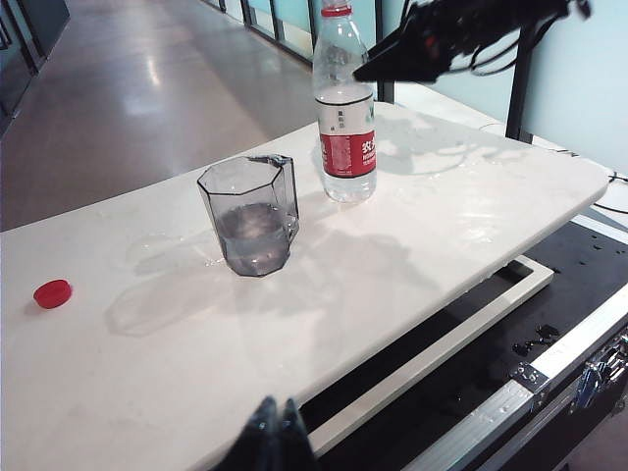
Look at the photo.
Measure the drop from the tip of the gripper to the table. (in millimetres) The fingertips are 202 millimetres off the table.
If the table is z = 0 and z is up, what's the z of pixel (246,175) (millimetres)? Relative to the table, the height of pixel (246,175) is 90 millimetres.
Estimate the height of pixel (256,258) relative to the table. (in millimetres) Measured up from the table, pixel (256,258) is at 24 millimetres.
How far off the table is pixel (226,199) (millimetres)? Measured up from the table, pixel (226,199) is at 96 millimetres.
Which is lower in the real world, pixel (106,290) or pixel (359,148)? The one that's lower is pixel (106,290).
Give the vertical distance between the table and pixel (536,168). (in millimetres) Pixel (536,168) is 0 millimetres above the table.
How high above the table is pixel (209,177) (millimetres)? Pixel (209,177) is 100 millimetres above the table.
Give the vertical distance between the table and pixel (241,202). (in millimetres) Measured up from the table, pixel (241,202) is at 92 millimetres.
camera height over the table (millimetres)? The camera is 286 millimetres above the table.
